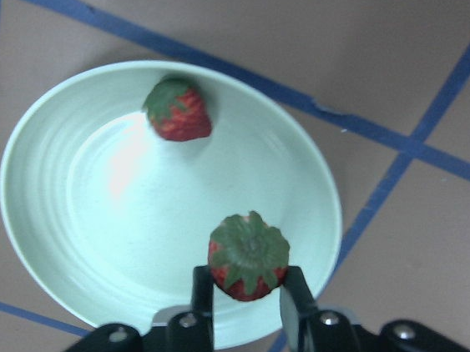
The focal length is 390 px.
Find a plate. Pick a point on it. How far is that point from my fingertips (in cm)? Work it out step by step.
Where the fingertips would meet: pixel (248, 289), depth ≈ 15.9 cm
Plate: pixel (73, 213), depth ≈ 24.9 cm
Forward = object depth − fingertip depth = 24.9 − 15.9 = 9.0 cm
Right of the fingertips ≈ -10.5 cm
Down from the fingertips ≈ -2.7 cm
Distance = √(forward² + right² + down²) = √(9.0² + (-10.5)² + (-2.7)²) = 14.1 cm
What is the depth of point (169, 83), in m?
0.192
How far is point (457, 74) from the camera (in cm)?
20.2
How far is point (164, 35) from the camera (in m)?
0.201
